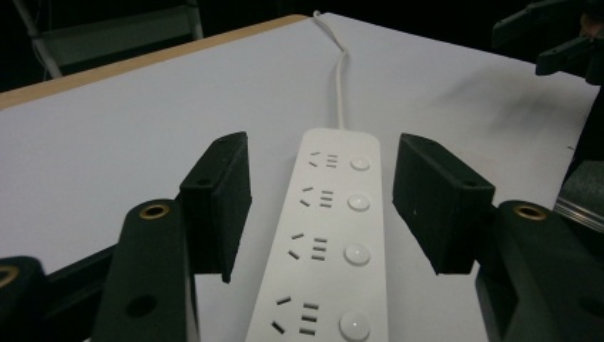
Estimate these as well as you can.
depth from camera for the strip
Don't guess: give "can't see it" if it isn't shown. 19.3 centimeters.
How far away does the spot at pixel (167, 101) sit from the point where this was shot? 38.3 centimeters.
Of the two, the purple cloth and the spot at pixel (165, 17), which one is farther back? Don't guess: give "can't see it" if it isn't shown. can't see it
